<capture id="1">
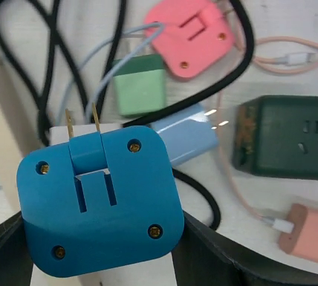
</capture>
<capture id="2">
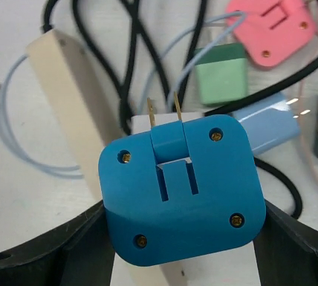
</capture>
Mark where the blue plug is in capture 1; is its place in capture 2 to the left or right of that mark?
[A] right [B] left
[A] right
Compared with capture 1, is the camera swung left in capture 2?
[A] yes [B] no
[A] yes
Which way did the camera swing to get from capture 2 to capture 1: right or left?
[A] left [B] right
[B] right
